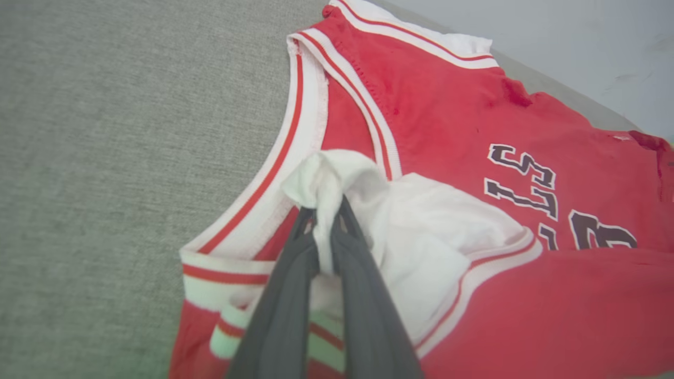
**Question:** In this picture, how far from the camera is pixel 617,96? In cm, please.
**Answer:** Around 61.7 cm.

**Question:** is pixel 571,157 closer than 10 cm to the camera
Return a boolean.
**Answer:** false

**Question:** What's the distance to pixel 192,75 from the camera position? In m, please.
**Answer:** It's 0.141 m away.

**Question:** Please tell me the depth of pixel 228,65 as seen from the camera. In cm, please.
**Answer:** It's roughly 15.3 cm from the lens.

